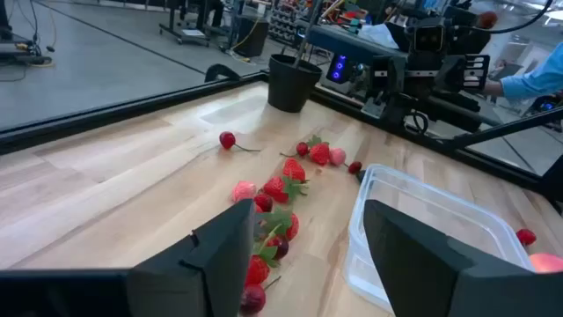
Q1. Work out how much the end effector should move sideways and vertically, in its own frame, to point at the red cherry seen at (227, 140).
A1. The alignment correction needed for the red cherry seen at (227, 140) in gripper coordinates is 0.093 meters left and 0.055 meters down.

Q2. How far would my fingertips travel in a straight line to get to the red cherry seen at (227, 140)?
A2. About 0.321 meters from the red cherry seen at (227, 140).

